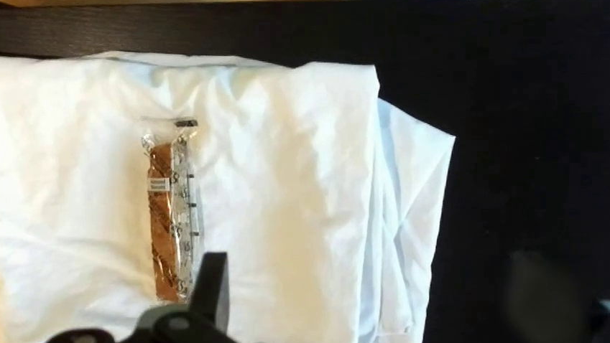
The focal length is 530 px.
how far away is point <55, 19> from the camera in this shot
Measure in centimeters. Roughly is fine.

43

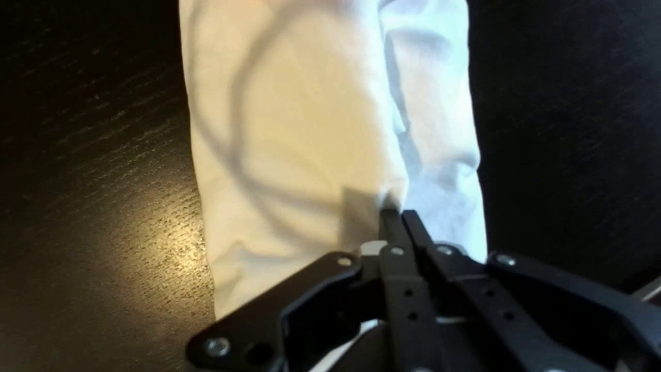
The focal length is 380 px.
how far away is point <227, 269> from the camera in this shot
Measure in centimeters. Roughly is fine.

20

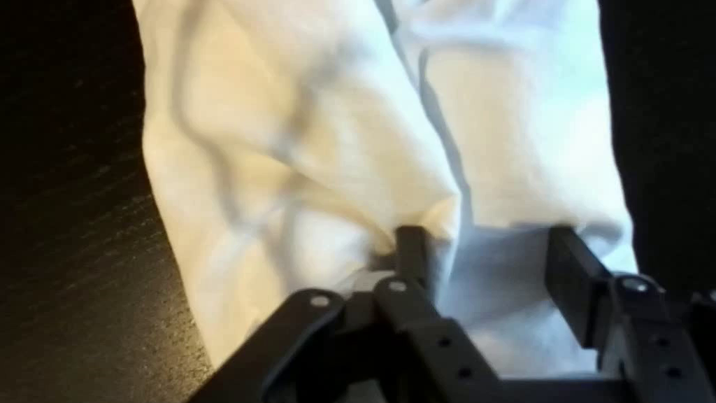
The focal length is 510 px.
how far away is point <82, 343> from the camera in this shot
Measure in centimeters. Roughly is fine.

22

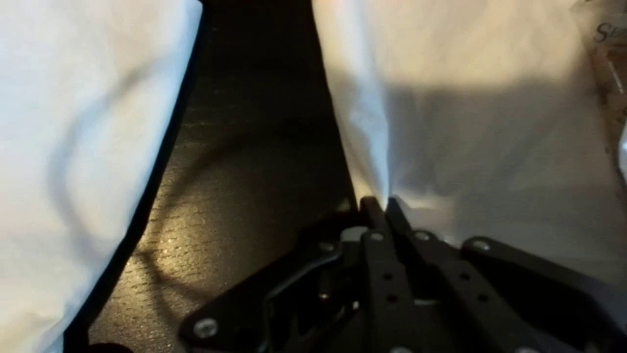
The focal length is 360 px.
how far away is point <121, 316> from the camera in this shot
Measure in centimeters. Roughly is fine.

17

